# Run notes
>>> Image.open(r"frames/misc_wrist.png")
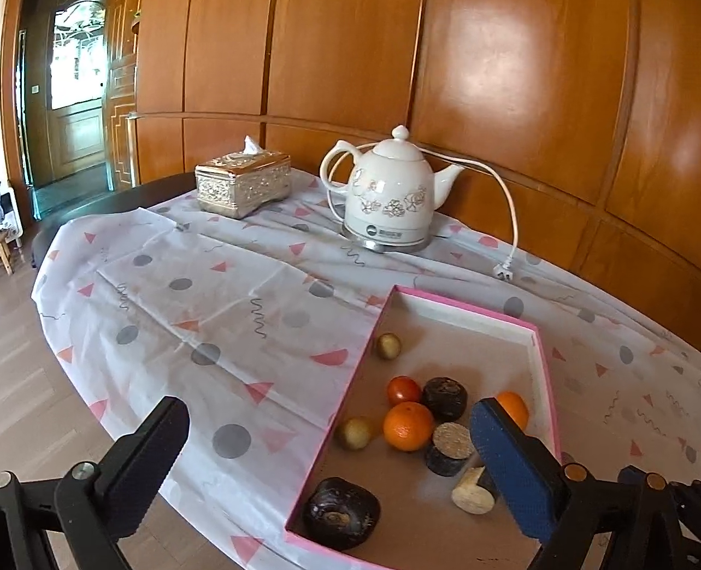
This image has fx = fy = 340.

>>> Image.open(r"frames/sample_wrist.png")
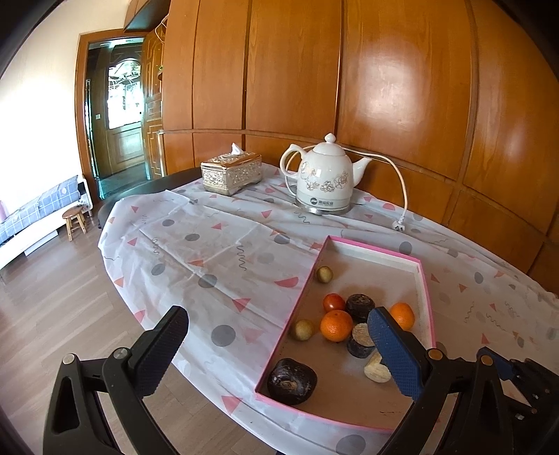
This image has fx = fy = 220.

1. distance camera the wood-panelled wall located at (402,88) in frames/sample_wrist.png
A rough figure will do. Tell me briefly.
The wood-panelled wall located at (402,88) in frames/sample_wrist.png sits about 384 mm away.
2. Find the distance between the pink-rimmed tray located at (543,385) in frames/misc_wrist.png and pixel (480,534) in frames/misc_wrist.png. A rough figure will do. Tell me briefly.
The distance is about 167 mm.
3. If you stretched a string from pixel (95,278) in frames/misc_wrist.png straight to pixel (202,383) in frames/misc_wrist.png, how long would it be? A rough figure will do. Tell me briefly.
Roughly 272 mm.
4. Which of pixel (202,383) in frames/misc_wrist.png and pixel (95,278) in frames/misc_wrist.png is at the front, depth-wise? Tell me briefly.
Pretty sure it's pixel (202,383) in frames/misc_wrist.png.
